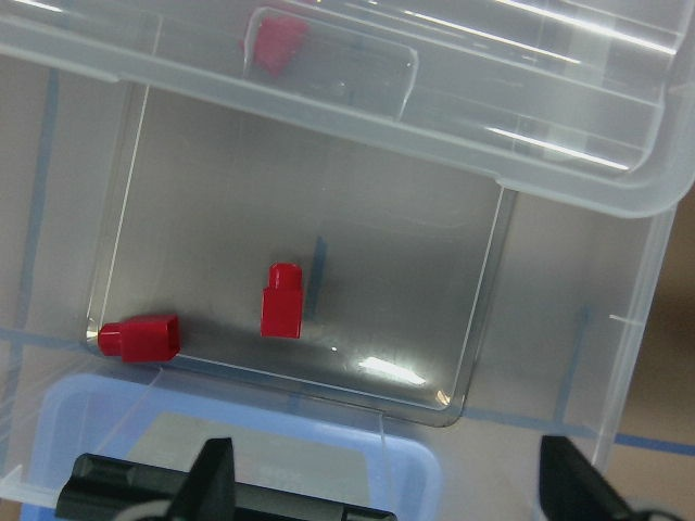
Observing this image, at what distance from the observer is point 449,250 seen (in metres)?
0.430

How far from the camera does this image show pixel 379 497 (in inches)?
12.59

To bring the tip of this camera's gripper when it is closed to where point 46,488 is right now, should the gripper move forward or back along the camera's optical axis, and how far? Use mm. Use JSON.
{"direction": "forward", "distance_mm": 99}

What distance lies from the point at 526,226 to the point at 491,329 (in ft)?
0.309

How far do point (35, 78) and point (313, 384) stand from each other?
335 millimetres

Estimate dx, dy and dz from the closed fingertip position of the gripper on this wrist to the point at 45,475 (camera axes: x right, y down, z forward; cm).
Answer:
(-17.6, 5.7, 10.6)

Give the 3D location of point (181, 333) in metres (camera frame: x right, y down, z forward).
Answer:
(-0.143, 0.062, 0.421)

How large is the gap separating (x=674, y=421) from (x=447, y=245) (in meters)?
0.265

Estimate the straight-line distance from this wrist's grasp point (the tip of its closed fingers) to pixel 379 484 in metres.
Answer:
0.199

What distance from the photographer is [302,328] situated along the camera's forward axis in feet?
1.402

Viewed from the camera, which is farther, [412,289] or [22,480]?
[412,289]

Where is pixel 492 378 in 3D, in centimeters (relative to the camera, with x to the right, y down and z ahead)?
(12.3, 10.4, 44.1)

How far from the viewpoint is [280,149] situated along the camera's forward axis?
415 millimetres

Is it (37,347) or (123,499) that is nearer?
(123,499)

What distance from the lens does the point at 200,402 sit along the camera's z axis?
388 millimetres

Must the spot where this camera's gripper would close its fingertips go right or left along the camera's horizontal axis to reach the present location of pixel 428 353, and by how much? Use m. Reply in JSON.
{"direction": "right", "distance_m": 0.054}

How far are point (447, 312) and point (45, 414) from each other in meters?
0.308

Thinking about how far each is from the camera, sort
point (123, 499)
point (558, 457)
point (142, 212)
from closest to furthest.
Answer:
point (558, 457)
point (123, 499)
point (142, 212)

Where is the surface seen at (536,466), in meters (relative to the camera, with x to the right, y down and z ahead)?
(0.166, 0.185, 0.449)

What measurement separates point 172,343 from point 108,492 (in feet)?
0.488

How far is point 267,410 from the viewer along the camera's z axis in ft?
1.308

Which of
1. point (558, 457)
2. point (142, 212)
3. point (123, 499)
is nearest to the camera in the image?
point (558, 457)

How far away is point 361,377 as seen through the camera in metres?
0.434

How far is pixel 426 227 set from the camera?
16.83 inches

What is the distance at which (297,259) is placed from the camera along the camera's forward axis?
0.423 meters

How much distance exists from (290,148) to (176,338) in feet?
0.591

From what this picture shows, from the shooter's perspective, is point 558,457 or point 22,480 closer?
point 558,457
